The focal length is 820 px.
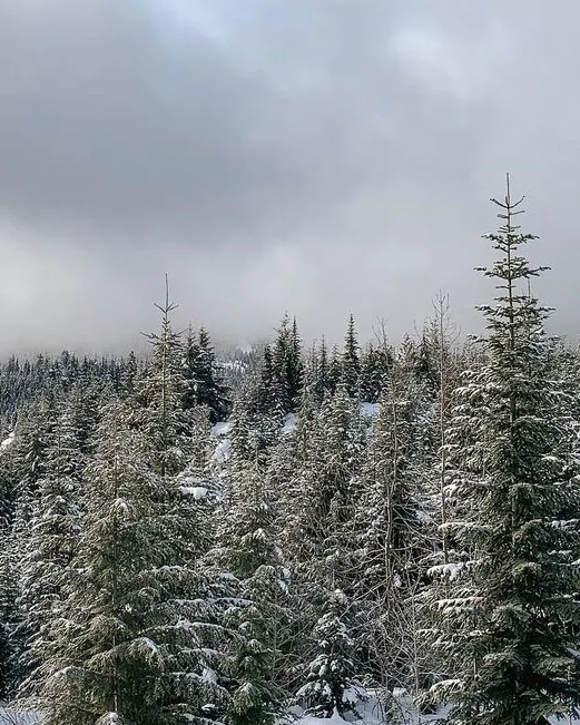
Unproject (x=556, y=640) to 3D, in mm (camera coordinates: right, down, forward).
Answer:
(4641, 4925, 15191)

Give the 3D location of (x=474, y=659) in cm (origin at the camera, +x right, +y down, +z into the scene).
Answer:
(319, 524, 1499)

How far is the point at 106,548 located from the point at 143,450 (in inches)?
82.5

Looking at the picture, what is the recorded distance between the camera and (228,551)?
72.6 ft

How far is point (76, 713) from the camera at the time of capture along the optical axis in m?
13.7

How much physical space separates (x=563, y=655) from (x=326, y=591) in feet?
51.2

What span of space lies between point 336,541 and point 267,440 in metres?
36.2

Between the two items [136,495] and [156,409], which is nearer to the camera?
[136,495]

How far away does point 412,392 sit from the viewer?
50.7m

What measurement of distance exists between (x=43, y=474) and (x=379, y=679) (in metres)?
37.6

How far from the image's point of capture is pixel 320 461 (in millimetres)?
37342

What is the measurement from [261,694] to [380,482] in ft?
52.8

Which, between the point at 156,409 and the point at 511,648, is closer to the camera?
the point at 511,648

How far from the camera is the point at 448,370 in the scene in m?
25.1

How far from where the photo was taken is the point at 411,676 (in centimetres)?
1674

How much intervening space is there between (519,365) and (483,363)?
927mm

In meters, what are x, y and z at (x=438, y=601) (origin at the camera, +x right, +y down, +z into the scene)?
(2.67, 4.42, 15.62)

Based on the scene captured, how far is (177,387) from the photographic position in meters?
19.6

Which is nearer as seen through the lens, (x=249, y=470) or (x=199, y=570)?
(x=199, y=570)

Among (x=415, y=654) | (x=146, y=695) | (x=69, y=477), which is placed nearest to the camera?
(x=146, y=695)

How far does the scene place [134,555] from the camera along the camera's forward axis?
1403cm

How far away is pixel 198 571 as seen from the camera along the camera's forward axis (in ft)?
49.8

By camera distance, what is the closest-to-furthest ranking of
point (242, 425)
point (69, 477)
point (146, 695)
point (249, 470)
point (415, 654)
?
point (146, 695) → point (415, 654) → point (249, 470) → point (69, 477) → point (242, 425)
